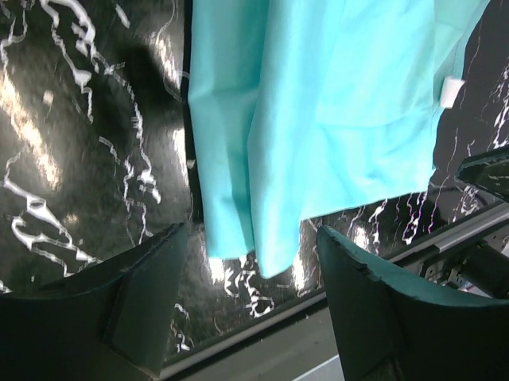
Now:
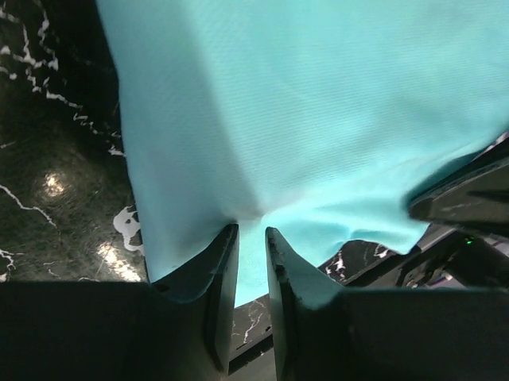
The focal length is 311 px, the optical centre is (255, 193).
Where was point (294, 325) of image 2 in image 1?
on the gripper
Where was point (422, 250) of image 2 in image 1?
[440, 250]
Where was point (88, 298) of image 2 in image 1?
on the gripper
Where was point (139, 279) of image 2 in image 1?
hidden
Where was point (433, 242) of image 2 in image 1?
[449, 243]
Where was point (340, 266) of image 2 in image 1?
[376, 239]
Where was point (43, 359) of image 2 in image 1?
on the gripper
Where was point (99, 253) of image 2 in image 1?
hidden
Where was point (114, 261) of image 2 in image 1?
hidden
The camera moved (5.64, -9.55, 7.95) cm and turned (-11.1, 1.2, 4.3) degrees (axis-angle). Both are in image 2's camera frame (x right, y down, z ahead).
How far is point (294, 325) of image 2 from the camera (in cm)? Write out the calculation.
In image 1: it moves with the camera, so can't triangulate
Estimated depth: about 5.3 cm
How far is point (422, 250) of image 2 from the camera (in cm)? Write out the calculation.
In image 1: (440, 250)
Lens distortion: small
Corrected for the turn = (440, 250) rotated by (11.1, -1.2, -4.3) degrees = (431, 175)
Shift in y = 175 - 250 = -75 px
Pixels from centre = 175 - 193 = -18 px
Depth = (focal length * move down - pixels from centre * move ahead) / shift = (311 * (-9.55) - (-18) * 7.95) / (-75) = (-2970.05 - (-143.1)) / (-75) = -2826.95 / (-75) = 37.7 cm
